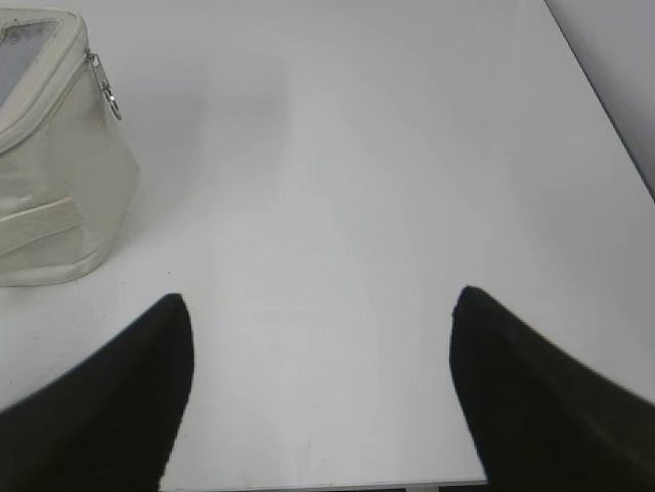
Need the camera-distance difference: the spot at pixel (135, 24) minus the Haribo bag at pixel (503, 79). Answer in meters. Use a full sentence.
This image doesn't seem to have a Haribo bag in it.
